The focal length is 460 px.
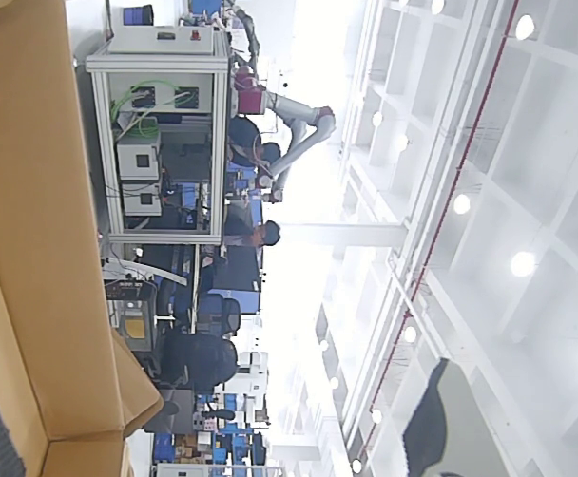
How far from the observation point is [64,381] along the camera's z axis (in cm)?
30.5

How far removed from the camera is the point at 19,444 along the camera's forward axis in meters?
0.264

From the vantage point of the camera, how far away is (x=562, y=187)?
312.2 cm

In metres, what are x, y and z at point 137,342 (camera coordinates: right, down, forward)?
(-1.096, 0.739, 3.165)

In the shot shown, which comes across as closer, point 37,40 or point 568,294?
point 37,40

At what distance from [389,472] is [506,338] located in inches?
79.00

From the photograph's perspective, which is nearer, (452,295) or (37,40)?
(37,40)

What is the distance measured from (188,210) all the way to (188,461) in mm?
4045

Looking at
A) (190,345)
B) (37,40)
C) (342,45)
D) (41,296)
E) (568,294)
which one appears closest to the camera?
(37,40)

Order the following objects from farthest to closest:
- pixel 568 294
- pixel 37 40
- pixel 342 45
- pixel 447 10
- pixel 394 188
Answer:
pixel 342 45
pixel 394 188
pixel 447 10
pixel 568 294
pixel 37 40

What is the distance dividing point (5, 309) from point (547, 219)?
11.252 ft

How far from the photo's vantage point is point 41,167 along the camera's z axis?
24.7 cm

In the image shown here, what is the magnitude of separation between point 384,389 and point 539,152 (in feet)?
8.329

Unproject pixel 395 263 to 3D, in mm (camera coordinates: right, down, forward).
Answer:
(995, 251, 4585)

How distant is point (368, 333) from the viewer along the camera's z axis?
192.15 inches

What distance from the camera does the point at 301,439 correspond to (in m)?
4.985

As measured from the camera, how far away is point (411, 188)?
4.694 meters

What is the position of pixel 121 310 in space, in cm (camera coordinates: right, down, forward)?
(-114.8, 47.2, 300.7)

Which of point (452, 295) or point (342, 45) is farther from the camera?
point (342, 45)

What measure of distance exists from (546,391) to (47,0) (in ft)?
11.474

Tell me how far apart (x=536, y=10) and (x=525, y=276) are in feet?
5.568

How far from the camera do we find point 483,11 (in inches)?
146.64

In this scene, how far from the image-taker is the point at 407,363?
4525 mm
